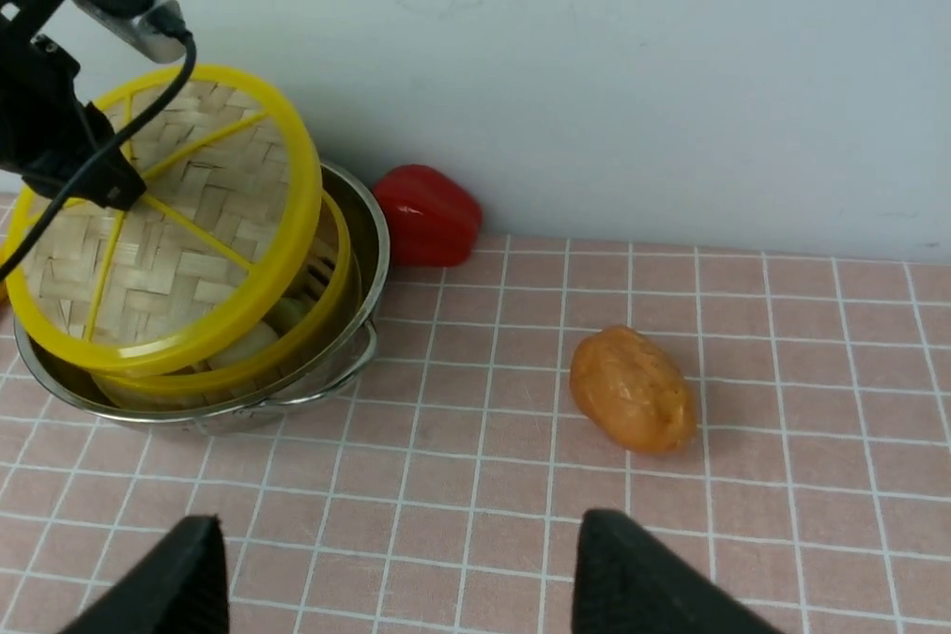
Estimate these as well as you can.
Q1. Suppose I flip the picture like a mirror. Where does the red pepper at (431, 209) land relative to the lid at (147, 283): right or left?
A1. left

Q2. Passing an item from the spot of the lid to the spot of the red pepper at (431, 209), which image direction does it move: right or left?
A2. right

